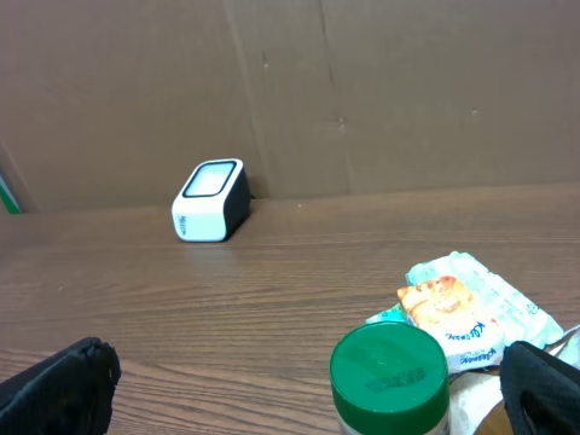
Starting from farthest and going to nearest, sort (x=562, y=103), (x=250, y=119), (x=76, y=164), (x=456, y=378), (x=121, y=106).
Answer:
(x=76, y=164), (x=121, y=106), (x=250, y=119), (x=562, y=103), (x=456, y=378)

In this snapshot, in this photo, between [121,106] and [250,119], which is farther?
[121,106]

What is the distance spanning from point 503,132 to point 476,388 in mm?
403

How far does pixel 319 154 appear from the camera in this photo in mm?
640

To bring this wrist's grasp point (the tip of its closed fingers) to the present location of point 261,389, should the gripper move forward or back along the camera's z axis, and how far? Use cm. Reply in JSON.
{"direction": "forward", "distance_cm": 22.8}

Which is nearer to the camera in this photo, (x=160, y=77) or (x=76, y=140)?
(x=160, y=77)

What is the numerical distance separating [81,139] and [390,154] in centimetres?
62.5

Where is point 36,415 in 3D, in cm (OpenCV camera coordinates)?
(-4.5, 3.5, 7.3)

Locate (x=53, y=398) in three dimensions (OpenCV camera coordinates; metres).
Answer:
(-0.044, 0.034, 0.077)

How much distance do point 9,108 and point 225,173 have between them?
0.57m

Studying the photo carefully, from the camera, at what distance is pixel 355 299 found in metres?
0.40

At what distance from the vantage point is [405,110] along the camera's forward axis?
1.840 ft

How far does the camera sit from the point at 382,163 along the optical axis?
610 mm

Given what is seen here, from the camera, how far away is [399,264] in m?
0.44

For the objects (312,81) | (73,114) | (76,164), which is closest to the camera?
(312,81)

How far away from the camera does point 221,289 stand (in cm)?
47.2

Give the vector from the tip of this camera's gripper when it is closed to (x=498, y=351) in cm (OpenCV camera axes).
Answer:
(13.3, 5.5, 15.7)

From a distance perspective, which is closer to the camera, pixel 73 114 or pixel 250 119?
pixel 250 119

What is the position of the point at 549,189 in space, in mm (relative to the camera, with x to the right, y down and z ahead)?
(360, -39, 518)

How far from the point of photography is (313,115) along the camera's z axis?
61.2 cm

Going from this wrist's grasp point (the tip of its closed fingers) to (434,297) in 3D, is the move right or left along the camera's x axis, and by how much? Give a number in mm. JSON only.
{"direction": "right", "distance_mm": 106}

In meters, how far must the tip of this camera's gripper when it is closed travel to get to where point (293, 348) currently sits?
0.28

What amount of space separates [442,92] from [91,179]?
729mm

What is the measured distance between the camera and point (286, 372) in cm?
33.2

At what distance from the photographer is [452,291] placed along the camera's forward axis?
0.29m

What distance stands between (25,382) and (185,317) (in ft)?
1.25
